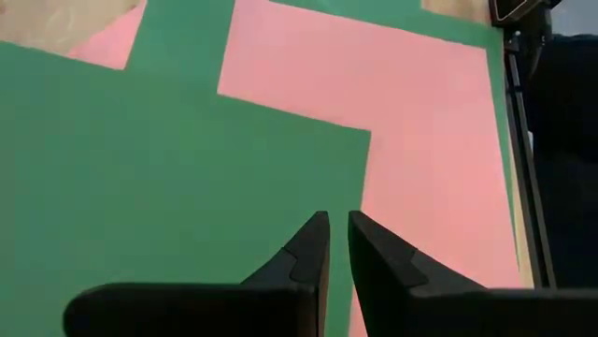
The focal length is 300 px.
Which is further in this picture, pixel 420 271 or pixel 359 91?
pixel 359 91

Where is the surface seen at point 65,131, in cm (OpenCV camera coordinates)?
(-15.3, -2.6, 19.4)

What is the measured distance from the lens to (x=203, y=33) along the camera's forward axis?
23.8 centimetres

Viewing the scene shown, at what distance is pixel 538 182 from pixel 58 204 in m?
0.357

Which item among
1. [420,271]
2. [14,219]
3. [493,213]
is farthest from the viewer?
[493,213]

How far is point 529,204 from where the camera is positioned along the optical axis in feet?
0.808

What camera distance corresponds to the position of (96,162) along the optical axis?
0.629 ft

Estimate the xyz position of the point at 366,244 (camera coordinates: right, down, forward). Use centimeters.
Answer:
(1.6, 1.8, 7.6)

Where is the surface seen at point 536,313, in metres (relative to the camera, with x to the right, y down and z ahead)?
(0.027, 0.016, 0.034)

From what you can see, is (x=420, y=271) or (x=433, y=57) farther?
(x=433, y=57)

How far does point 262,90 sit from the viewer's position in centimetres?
23.2

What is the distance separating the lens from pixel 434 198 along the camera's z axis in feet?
0.763

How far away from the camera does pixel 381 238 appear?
0.079m

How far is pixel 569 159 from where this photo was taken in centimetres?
27.1

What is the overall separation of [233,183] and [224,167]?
0.042 feet

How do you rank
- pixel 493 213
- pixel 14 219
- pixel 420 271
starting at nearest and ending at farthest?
pixel 420 271 < pixel 14 219 < pixel 493 213

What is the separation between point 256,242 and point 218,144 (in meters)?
0.073

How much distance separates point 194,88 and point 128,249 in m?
0.118

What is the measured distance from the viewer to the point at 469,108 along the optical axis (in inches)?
10.46

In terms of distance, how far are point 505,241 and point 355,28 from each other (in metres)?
0.215

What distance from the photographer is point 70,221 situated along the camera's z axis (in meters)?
0.178

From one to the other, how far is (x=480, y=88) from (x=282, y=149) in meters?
0.195
